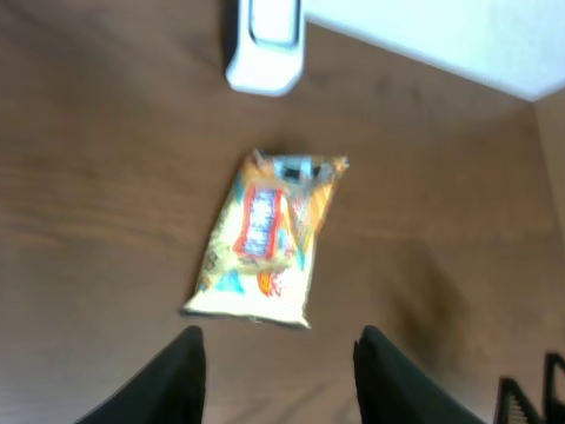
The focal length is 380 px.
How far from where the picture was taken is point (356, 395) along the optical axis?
19.58 inches

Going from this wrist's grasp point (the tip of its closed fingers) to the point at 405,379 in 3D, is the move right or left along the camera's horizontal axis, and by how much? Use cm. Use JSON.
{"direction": "right", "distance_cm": 2.4}

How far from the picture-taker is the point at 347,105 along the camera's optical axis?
60.3 centimetres

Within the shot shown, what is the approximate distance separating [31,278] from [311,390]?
0.330 meters

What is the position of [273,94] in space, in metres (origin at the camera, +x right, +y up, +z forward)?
(-0.013, 0.162, 0.528)

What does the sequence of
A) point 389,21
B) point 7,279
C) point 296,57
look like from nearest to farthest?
point 7,279 → point 296,57 → point 389,21

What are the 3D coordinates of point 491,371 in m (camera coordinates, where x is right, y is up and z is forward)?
(0.361, -0.276, 0.660)

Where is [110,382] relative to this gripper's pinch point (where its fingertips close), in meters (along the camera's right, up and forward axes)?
(-0.160, -0.126, 0.259)

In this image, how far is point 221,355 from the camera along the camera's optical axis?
16.40 inches

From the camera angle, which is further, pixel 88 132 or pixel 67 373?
pixel 88 132

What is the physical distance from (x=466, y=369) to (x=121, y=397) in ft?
2.262

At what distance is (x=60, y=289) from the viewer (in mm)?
349

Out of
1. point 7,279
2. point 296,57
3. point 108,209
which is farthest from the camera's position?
point 296,57

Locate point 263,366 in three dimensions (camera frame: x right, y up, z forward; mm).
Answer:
(-23, -178, 439)

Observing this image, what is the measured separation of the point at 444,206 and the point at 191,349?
676 mm

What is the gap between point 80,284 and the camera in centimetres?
35.8

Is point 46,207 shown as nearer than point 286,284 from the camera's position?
Yes

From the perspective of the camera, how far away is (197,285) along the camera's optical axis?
41.3 centimetres

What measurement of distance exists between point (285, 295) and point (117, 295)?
6.91 inches

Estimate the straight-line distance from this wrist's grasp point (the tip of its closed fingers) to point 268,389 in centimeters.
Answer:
38.1

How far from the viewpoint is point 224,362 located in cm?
41.6

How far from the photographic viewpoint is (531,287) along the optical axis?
30.86 inches

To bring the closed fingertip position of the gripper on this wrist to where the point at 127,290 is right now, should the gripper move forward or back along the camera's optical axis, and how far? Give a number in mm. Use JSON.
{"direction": "forward", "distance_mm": 284}

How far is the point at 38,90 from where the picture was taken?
1.221ft

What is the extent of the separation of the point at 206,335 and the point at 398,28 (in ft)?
1.867

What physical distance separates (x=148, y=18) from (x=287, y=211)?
284 millimetres
